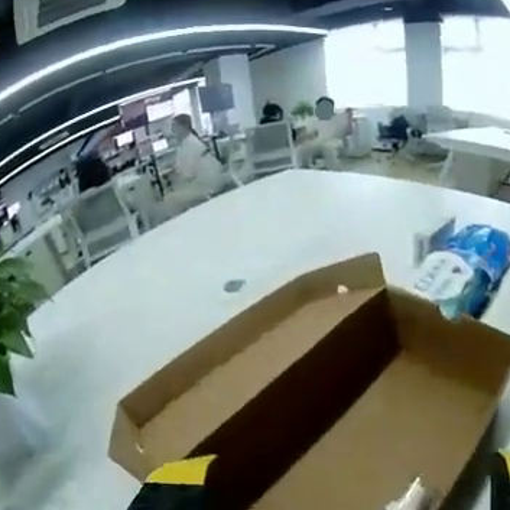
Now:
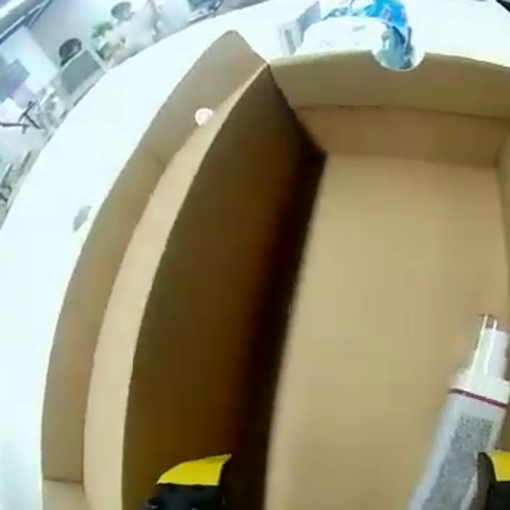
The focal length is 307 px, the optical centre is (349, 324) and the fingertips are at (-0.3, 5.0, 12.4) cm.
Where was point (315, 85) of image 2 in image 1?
[405, 310]
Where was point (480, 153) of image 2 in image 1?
[485, 384]
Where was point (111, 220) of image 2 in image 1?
[257, 315]
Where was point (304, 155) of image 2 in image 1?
[387, 343]
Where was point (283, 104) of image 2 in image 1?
[385, 313]
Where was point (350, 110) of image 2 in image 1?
[422, 330]
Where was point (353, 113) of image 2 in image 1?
[423, 332]
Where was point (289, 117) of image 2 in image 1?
[385, 321]
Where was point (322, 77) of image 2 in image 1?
[410, 308]
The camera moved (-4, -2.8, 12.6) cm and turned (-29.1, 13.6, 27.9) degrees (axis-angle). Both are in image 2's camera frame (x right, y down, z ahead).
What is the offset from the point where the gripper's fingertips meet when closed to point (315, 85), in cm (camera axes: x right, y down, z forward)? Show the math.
Match in image 1: (405, 310)
Lens distortion: too large to triangulate
Depth by eye ≈ 13.9 cm
Right of the camera ≈ -2.0 cm
Down from the camera ≈ -14.0 cm
Offset = (right, down, depth) − fingertips = (-2.0, -14.0, 13.9) − (-0.3, 5.0, 12.4) = (-1.7, -19.0, 1.5) cm
If I closed now, would that point be between the fingertips? no
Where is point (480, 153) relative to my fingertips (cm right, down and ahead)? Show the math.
Match in image 1: (485, 384)
Lens distortion: large, but it mostly cancels out here
Without the rotation = (485, 384) rotated by (29.1, -13.6, -27.9) degrees = (387, 176)
Shift in x = 387 − 480 = -93 px
Pixels from centre = 387 − 349 = 38 px
Depth = (focal length × move right − pixels from centre × move ahead) / shift = (307 × (-4) − 38 × 12.6) / (-93) = (-1228 − 478.8) / (-93) = -1706.8 / (-93) = 18.4 cm
Right of the camera ≈ 9.5 cm
Down from the camera ≈ -12.5 cm
Offset = (right, down, depth) − fingertips = (9.5, -12.5, 18.4) − (-0.3, 5.0, 12.4) = (9.8, -17.5, 6.0) cm
If I closed now, would that point be between the fingertips? no
